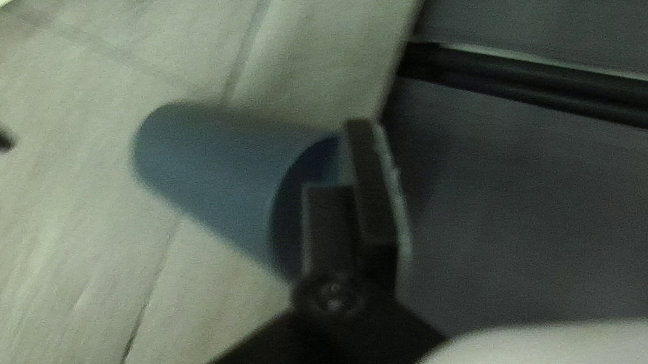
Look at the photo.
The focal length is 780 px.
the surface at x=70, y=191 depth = 0.48 meters
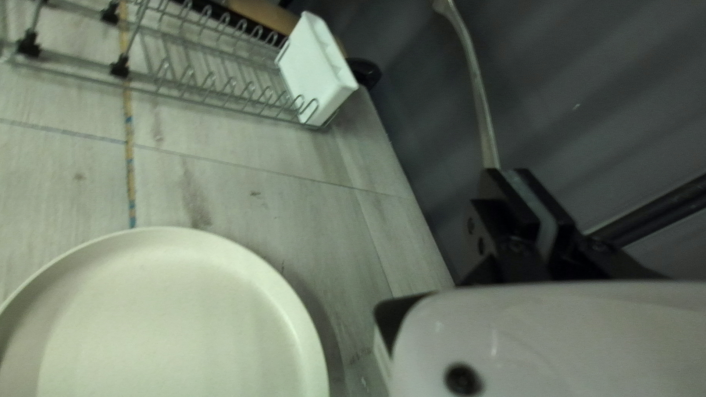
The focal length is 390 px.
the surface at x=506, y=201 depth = 0.13 meters
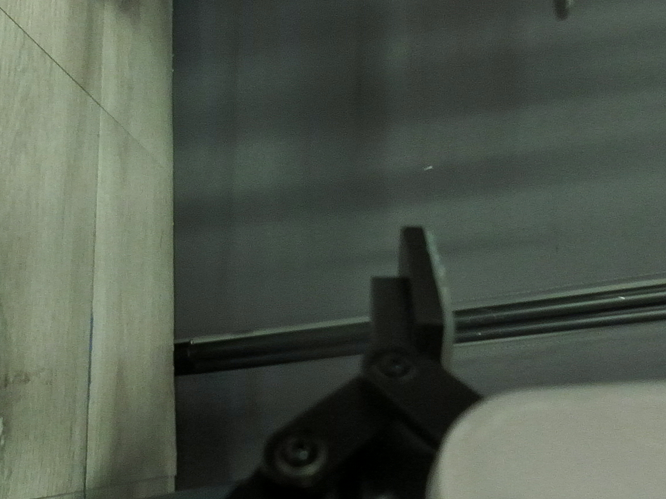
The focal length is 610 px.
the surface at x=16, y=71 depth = 0.42 meters
